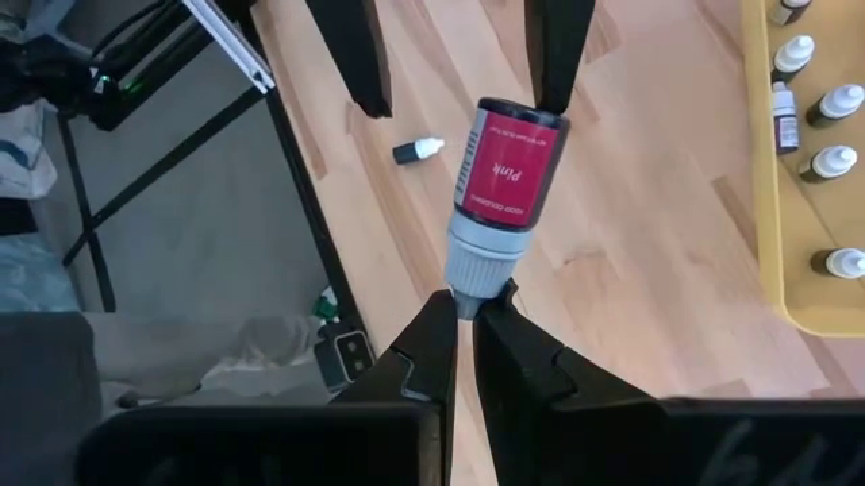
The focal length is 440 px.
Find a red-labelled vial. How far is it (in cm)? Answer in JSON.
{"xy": [518, 135], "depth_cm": 7.9}
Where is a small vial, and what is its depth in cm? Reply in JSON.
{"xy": [839, 103], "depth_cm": 26.2}
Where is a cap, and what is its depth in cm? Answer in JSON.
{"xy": [794, 54], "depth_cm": 27.2}
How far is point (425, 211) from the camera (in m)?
0.412
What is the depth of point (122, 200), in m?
1.933
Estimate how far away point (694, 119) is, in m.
0.327
